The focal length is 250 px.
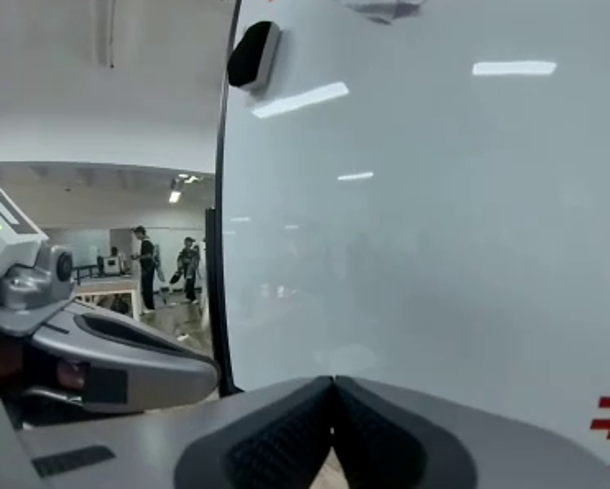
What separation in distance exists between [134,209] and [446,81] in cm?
493.0

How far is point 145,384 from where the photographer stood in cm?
10.5

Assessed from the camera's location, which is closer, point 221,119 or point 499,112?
point 499,112

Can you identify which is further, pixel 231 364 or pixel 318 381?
pixel 231 364

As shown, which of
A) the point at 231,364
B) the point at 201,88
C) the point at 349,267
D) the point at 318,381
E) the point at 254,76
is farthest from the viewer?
the point at 201,88

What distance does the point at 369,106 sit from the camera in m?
0.239

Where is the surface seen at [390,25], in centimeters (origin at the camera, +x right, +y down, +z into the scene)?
(8.9, -24.8, 21.8)

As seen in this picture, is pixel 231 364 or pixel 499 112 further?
pixel 231 364

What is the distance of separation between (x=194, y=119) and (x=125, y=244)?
8.554 feet

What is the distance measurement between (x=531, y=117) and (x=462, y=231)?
112 millimetres

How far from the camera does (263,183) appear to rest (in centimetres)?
34.9

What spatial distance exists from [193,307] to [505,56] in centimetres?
435.1

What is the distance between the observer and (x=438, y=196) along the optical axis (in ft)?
0.639

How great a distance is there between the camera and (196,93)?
2744 mm

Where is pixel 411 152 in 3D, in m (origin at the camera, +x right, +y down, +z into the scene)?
(0.098, -0.087, 0.210)

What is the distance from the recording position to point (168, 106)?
8.475 feet

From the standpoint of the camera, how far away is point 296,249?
304 mm

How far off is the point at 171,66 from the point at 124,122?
2.710 ft

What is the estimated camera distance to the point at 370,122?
238 mm

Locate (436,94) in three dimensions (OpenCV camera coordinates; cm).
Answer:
(11.8, -14.1, 19.2)

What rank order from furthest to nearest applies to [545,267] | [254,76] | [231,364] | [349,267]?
1. [231,364]
2. [254,76]
3. [349,267]
4. [545,267]

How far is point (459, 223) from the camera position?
18.3 cm

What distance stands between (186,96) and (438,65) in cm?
336.9
